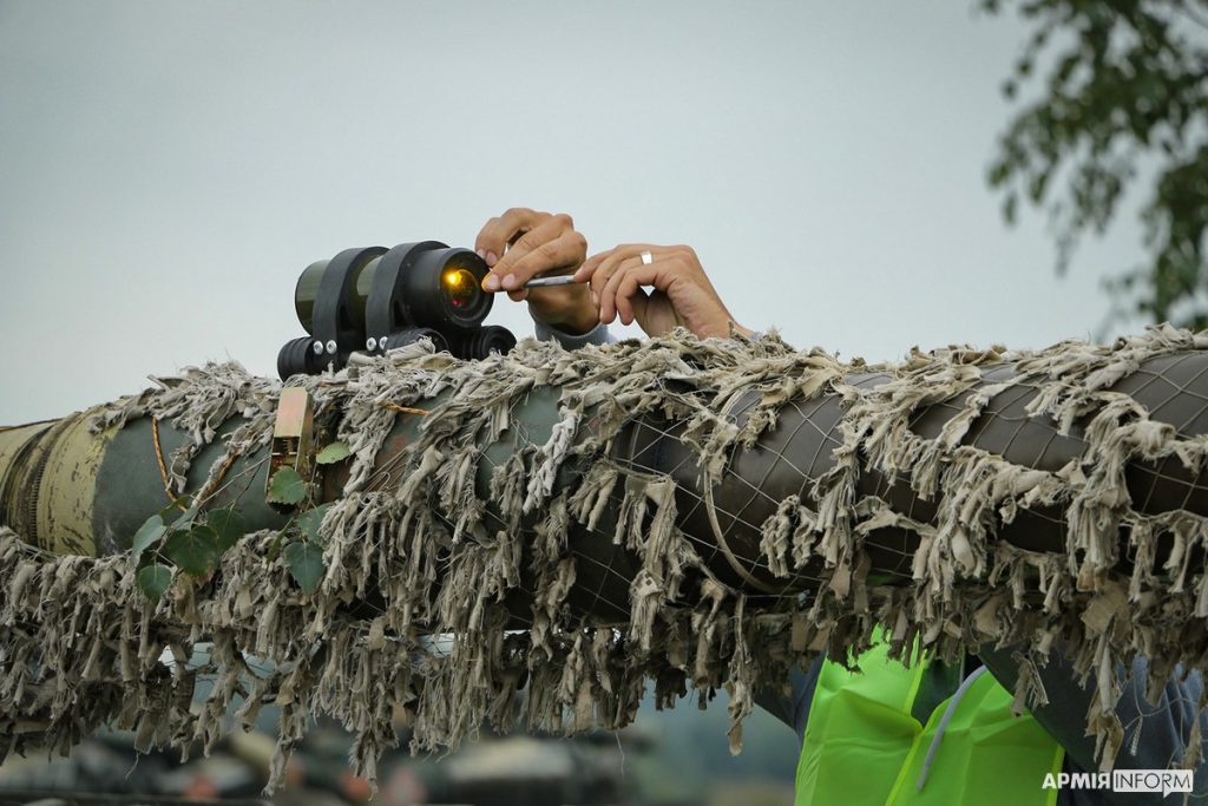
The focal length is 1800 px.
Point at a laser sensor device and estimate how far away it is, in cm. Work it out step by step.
Pixel: (391, 306)
Edge pixels: (299, 318), (490, 294)
Span in pixels = sqrt((490 - 299)^2 + (318 - 294)^2) = 193 px
Actual span ≈ 17.0 cm
Distance = focal length * actual span / span in pixels = 1800 * 17.0 / 193 = 158.5 cm
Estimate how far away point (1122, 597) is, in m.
1.107
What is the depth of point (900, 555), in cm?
115.2
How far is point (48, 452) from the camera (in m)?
1.465
